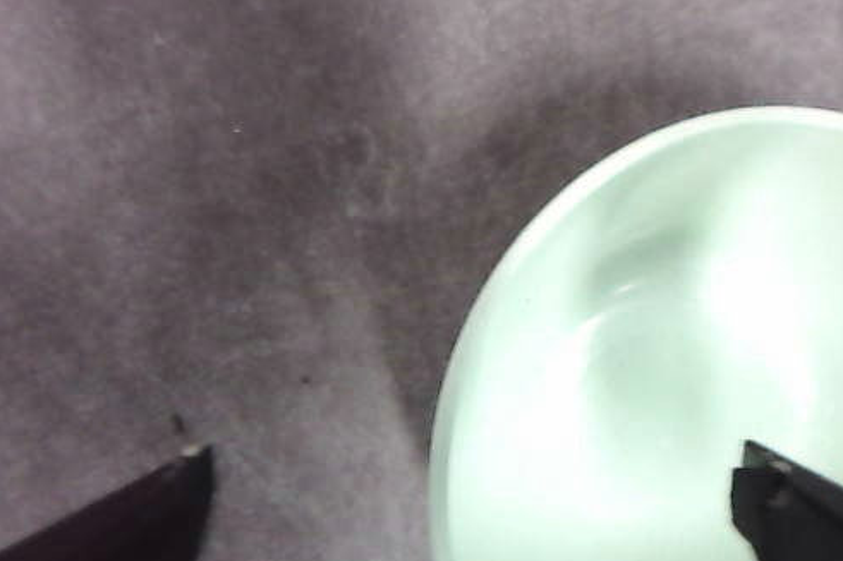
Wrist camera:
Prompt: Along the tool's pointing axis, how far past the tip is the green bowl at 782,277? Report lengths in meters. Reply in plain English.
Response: Along where the gripper points, the separation between its tips and the green bowl at 782,277 is 0.068 m.

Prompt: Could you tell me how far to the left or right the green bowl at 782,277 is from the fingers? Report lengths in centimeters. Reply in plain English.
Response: The lateral move that lines the hand up with the green bowl at 782,277 is 7.5 cm to the right.

